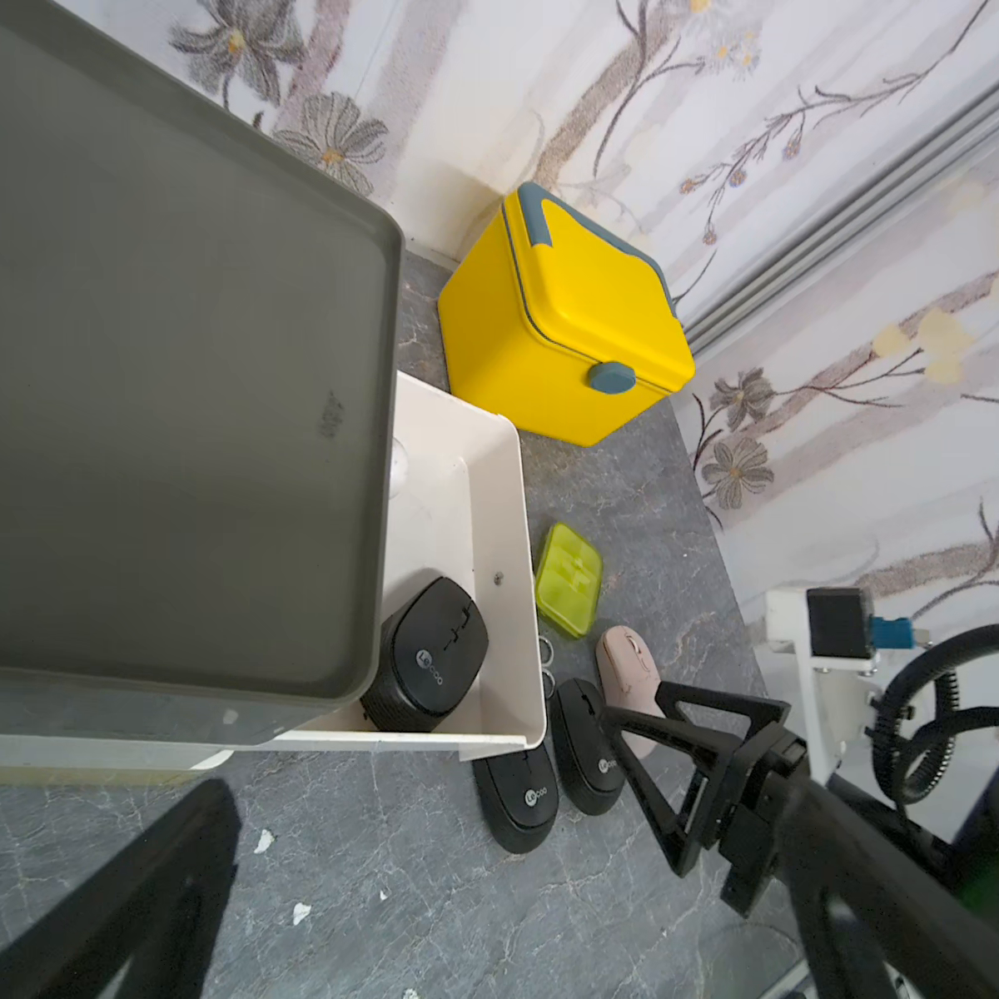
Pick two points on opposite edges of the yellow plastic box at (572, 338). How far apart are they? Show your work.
Physical size ≈ 23.8 cm
Edge pixels: (460, 266), (662, 397)
Apparent size = √((662 − 460)² + (397 − 266)²) = 241 px
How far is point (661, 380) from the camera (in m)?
0.560
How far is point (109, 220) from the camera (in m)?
0.172
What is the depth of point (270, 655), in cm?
15.0
